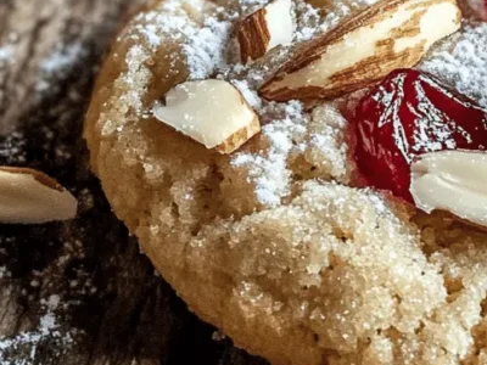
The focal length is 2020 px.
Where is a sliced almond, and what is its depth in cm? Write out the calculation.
Pixel: (369, 45)
Edge pixels: (264, 97), (455, 0)
Span in pixels = √((455 - 264)² + (97 - 0)²) = 214 px
Actual span ≈ 2.2 cm
Distance from the camera = focal length × actual span / span in pixels = 2020 × 2.2 / 214 = 20.8 cm
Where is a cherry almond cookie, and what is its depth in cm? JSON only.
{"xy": [453, 147], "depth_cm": 20.6}
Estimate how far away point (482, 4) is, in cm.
22.0
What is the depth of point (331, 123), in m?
0.209
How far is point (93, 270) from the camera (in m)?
0.216
